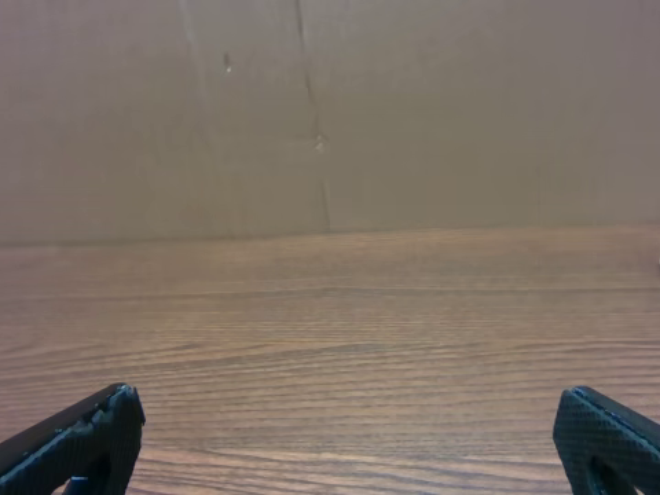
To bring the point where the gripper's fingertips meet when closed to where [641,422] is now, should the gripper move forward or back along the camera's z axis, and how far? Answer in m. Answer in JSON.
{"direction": "back", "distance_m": 0.024}

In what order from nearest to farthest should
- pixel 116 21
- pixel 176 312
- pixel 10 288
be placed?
1. pixel 176 312
2. pixel 116 21
3. pixel 10 288

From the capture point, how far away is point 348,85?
551 millimetres

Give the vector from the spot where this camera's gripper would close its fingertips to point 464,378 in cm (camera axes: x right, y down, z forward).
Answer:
(10.4, 7.0, 25.7)

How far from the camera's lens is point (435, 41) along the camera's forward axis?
1.686 feet

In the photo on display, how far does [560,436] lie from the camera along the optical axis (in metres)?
0.093

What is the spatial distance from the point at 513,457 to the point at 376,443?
0.090 meters

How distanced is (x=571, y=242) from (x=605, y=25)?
0.248 meters

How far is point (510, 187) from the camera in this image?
57.7 cm

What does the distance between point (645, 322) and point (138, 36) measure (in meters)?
0.643

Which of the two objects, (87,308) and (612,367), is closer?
(612,367)

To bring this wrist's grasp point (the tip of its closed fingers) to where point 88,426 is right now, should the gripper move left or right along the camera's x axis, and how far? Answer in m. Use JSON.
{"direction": "left", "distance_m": 0.045}

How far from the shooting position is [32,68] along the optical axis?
60.3cm

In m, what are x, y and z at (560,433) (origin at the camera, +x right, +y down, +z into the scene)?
(0.049, 0.040, 0.093)

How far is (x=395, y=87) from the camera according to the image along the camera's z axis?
543 millimetres

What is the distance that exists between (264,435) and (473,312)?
0.741 ft

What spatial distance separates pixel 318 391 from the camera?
1.182 feet

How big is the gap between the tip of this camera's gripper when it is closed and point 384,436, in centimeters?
24.1

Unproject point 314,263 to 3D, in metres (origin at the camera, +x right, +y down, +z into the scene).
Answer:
(-0.019, 0.020, 0.569)

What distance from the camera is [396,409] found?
333mm

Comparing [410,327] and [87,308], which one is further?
[87,308]

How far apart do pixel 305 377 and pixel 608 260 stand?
0.363 m

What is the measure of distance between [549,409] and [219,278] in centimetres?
39.2

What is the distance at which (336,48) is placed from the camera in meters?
0.534

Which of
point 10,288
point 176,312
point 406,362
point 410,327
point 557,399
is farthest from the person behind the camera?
point 10,288

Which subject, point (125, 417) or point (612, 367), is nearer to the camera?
point (125, 417)

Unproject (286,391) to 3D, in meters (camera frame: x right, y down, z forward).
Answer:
(-0.035, 0.117, 0.365)
